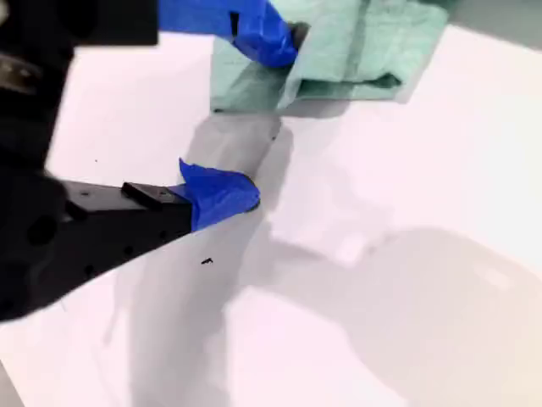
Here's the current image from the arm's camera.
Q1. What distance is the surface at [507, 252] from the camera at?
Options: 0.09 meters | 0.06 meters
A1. 0.09 meters

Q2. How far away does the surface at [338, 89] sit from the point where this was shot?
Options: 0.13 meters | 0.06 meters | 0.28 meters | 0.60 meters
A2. 0.13 meters

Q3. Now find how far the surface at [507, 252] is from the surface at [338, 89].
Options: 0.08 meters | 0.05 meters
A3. 0.08 meters

